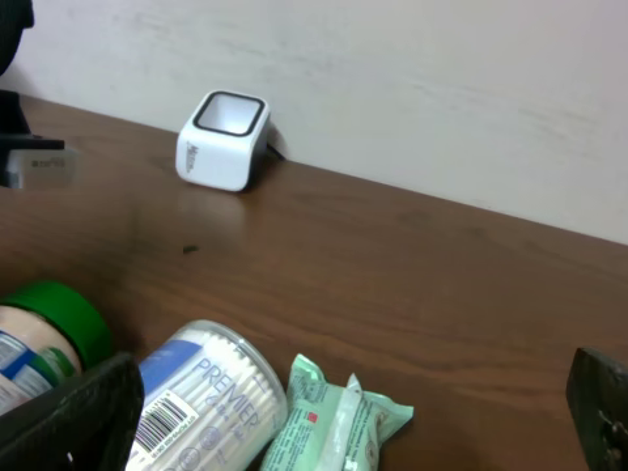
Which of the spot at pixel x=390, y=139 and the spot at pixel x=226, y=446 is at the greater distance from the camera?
When the spot at pixel x=390, y=139 and the spot at pixel x=226, y=446 are compared by camera distance, the farther is the spot at pixel x=390, y=139.

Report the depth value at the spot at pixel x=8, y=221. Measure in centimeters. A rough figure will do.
Along the camera's viewing axis, the spot at pixel x=8, y=221 is 41cm out.

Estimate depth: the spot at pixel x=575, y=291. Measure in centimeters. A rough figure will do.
The spot at pixel x=575, y=291 has a depth from the camera of 45cm.

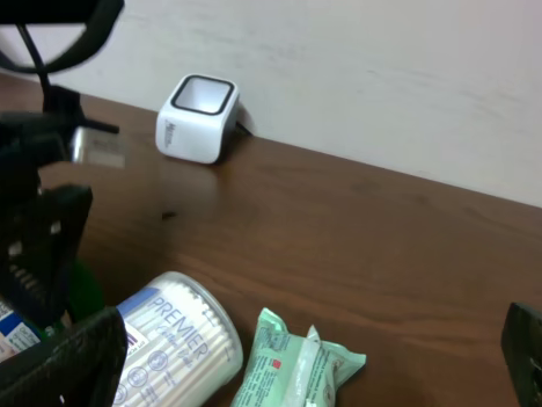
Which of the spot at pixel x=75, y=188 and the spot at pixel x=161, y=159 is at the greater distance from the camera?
When the spot at pixel x=75, y=188 and the spot at pixel x=161, y=159 are compared by camera distance, the farther is the spot at pixel x=161, y=159.

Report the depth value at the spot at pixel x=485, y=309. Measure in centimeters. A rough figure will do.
Along the camera's viewing axis, the spot at pixel x=485, y=309 is 35cm out.

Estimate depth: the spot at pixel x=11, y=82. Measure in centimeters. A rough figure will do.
The spot at pixel x=11, y=82 has a depth from the camera of 66cm.

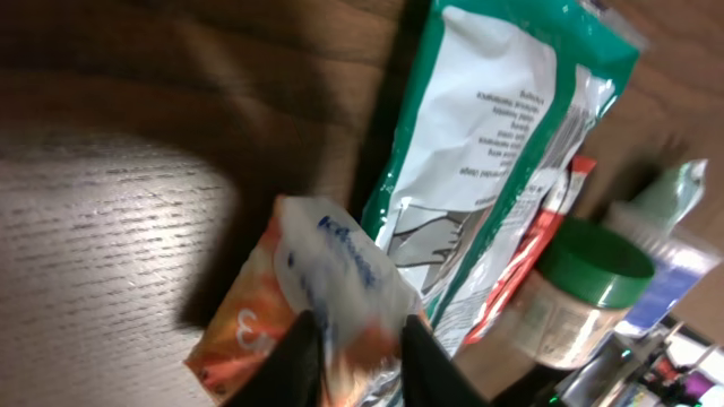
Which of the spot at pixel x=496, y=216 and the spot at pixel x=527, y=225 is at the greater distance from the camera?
When the spot at pixel x=496, y=216 and the spot at pixel x=527, y=225 are compared by camera distance, the farther is the spot at pixel x=527, y=225.

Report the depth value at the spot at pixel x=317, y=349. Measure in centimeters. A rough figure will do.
Along the camera's viewing axis, the spot at pixel x=317, y=349 is 9cm out.

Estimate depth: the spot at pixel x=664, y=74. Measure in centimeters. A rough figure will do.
The spot at pixel x=664, y=74 has a depth from the camera of 24cm.

